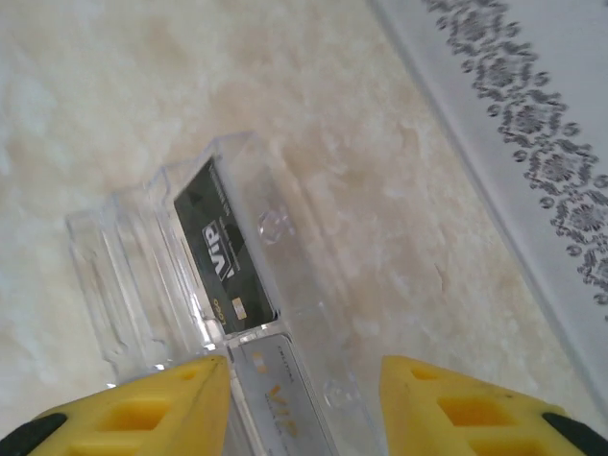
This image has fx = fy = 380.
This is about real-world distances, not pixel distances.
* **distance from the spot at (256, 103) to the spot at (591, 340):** 44.4 cm
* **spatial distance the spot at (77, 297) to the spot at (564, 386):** 46.7 cm
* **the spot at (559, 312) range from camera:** 42.8 cm
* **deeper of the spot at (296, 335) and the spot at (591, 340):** the spot at (591, 340)
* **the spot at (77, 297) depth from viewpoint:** 22.9 cm
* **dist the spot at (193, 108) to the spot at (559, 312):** 44.6 cm
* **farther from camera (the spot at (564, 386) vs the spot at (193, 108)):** the spot at (564, 386)
